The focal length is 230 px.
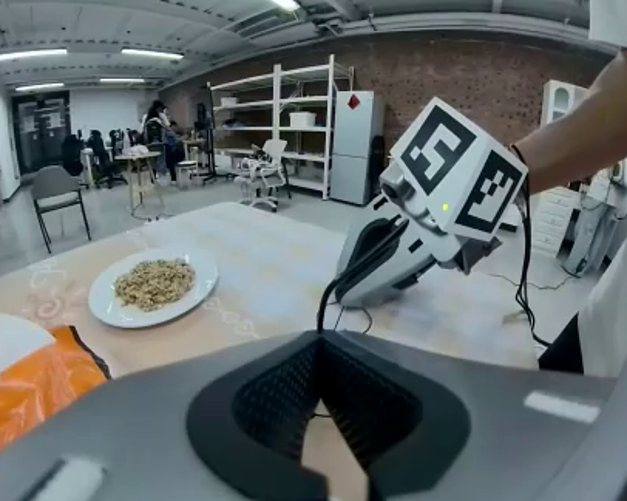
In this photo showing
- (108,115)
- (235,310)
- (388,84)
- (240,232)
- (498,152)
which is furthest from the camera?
(108,115)

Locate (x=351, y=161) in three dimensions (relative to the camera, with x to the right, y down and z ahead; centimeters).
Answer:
(51.4, -119.7, 295.3)

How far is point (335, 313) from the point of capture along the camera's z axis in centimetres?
24.0

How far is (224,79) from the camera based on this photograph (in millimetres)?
4192

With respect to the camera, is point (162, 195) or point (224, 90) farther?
point (224, 90)

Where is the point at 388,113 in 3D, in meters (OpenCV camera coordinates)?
(1.115, -1.995, 2.952)

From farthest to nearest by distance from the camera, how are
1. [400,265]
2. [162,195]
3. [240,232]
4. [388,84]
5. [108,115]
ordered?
[108,115] → [162,195] → [388,84] → [240,232] → [400,265]

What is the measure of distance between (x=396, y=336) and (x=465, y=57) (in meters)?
3.718

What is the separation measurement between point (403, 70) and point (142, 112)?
6379 millimetres

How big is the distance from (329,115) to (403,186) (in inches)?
126.30

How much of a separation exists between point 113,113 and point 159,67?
1636 mm

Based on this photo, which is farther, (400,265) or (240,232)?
(240,232)

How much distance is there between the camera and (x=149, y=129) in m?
2.916

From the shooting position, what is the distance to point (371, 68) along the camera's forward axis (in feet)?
9.109

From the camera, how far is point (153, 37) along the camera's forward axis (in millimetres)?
2727

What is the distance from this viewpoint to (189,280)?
255 millimetres

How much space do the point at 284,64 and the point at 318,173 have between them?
221.3 cm

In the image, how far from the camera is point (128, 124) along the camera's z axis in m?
4.475

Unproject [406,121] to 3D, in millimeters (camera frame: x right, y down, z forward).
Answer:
(1356, -1828, 2867)

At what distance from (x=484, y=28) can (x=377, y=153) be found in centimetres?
224.0

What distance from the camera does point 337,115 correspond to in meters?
2.777

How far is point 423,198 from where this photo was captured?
0.152 metres

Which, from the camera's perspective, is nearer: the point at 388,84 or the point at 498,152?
the point at 498,152
